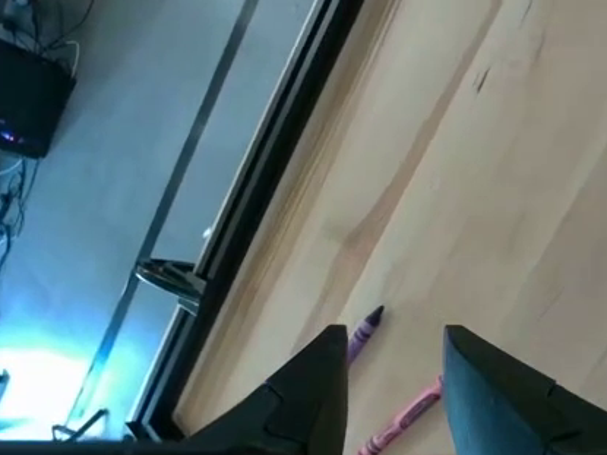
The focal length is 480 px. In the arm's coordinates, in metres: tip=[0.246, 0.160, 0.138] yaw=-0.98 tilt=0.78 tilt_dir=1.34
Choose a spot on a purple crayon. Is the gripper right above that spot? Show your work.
Purple crayon: at (369, 326)
Where the gripper would land: (548, 353)
Gap right in the image ≈ -0.098 m
Gap up in the image ≈ 0.017 m
Image right, in the arm's axes = (cos(yaw), sin(yaw)) = (cos(-0.98), sin(-0.98)) = (0.557, -0.830)
Image up, in the arm's axes = (-sin(yaw), cos(yaw)) = (0.830, 0.557)
Move = gap right × image right + gap up × image up = -0.098 × (0.557, -0.830) + 0.017 × (0.830, 0.557) = (-0.040, 0.091) m
New position = tip + move = (0.246, 0.160) + (-0.040, 0.091) = (0.206, 0.251) m
Length of the move = √((-0.040)² + 0.091²) = 0.099 m
Lined up (within 0.02 m)? 0.099 ≥ 0.02, so no
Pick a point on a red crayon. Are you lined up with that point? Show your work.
Red crayon: at (430, 395)
Where the gripper would land: (548, 353)
Gap right in the image ≈ -0.061 m
Gap up in the image ≈ -0.021 m
Image right, in the arm's axes = (cos(yaw), sin(yaw)) = (cos(-0.98), sin(-0.98)) = (0.557, -0.830)
Image up, in the arm's axes = (-sin(yaw), cos(yaw)) = (0.830, 0.557)
Move = gap right × image right + gap up × image up = -0.061 × (0.557, -0.830) + (-0.021) × (0.830, 0.557) = (-0.051, 0.039) m
New position = tip + move = (0.246, 0.160) + (-0.051, 0.039) = (0.195, 0.199) m
Length of the move = √((-0.051)² + 0.039²) = 0.064 m
Lined up (within 0.02 m)? 0.064 ≥ 0.02, so no
